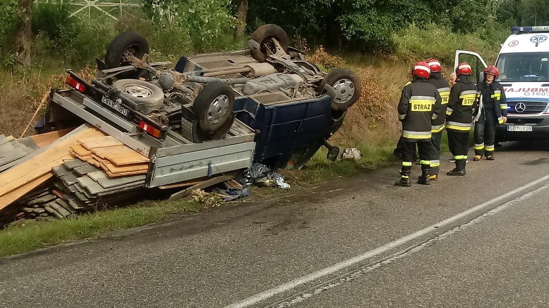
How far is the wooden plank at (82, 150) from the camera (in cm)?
674.2
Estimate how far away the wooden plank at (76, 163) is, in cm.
657.4
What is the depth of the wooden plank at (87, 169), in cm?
652.3
